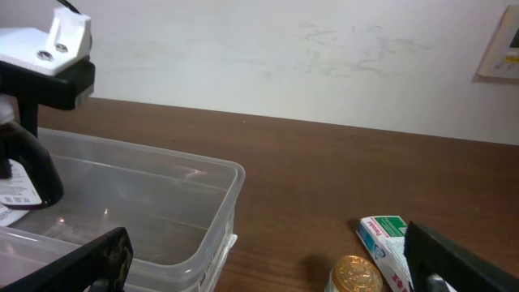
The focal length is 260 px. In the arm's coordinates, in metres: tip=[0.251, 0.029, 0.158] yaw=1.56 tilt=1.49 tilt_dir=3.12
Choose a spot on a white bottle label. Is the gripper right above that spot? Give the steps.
White bottle label: pixel (19, 194)
Where the gripper would land: below the picture
Gap right in the picture ≈ -0.214 m
Gap up in the picture ≈ 0.121 m
Picture right, in the arm's axes = (cos(yaw), sin(yaw)) = (cos(1.56), sin(1.56)) = (0.011, 1.000)
Picture up, in the arm's axes = (-sin(yaw), cos(yaw)) = (-1.000, 0.011)
Move = gap right × picture right + gap up × picture up = -0.214 × (0.011, 1.000) + 0.121 × (-1.000, 0.011) = (-0.123, -0.213) m
Goal = tip + move = (0.251, 0.029) + (-0.123, -0.213) = (0.128, -0.184) m
Length of the move = √((-0.123)² + (-0.213)²) = 0.246 m
Lined up (within 0.02 m)? 0.246 ≥ 0.02, so no
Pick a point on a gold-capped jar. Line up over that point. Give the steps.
Gold-capped jar: pixel (355, 276)
Where the gripper would land: below the picture
Gap right in the picture ≈ 0.089 m
Gap up in the picture ≈ 0.072 m
Picture right, in the arm's axes = (cos(yaw), sin(yaw)) = (cos(1.56), sin(1.56)) = (0.011, 1.000)
Picture up, in the arm's axes = (-sin(yaw), cos(yaw)) = (-1.000, 0.011)
Move = gap right × picture right + gap up × picture up = 0.089 × (0.011, 1.000) + 0.072 × (-1.000, 0.011) = (-0.071, 0.090) m
Goal = tip + move = (0.251, 0.029) + (-0.071, 0.090) = (0.180, 0.119) m
Length of the move = √((-0.071)² + 0.090²) = 0.115 m
Already lined up (within 0.02 m)? 0.115 ≥ 0.02, so no
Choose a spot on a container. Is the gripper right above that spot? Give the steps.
Container: pixel (159, 191)
Where the gripper would land: below the picture
Gap right in the picture ≈ -0.108 m
Gap up in the picture ≈ 0.175 m
Picture right, in the arm's axes = (cos(yaw), sin(yaw)) = (cos(1.56), sin(1.56)) = (0.011, 1.000)
Picture up, in the arm's axes = (-sin(yaw), cos(yaw)) = (-1.000, 0.011)
Move = gap right × picture right + gap up × picture up = -0.108 × (0.011, 1.000) + 0.175 × (-1.000, 0.011) = (-0.176, -0.106) m
Goal = tip + move = (0.251, 0.029) + (-0.176, -0.106) = (0.075, -0.077) m
Length of the move = √((-0.176)² + (-0.106)²) = 0.205 m
Lined up (within 0.02 m)? 0.205 ≥ 0.02, so no
